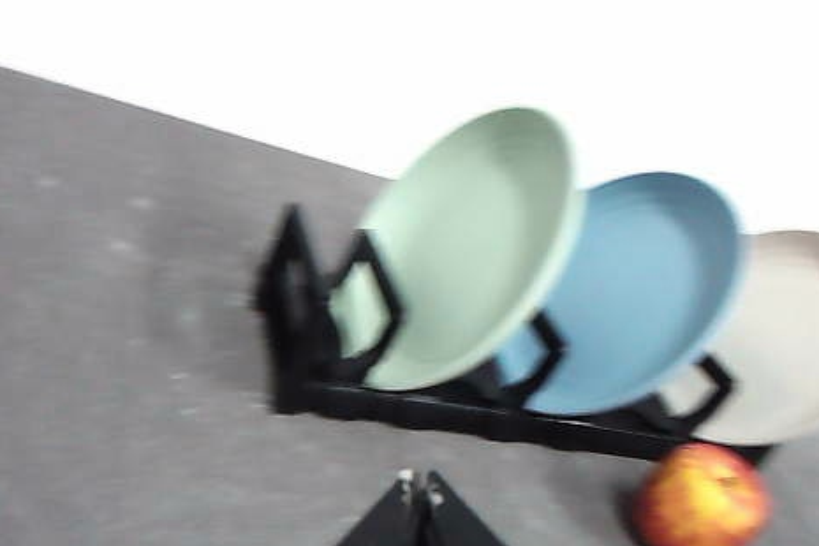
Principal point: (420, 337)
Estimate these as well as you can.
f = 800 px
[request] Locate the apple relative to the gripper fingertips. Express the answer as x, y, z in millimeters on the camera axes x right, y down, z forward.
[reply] 163, 70, 332
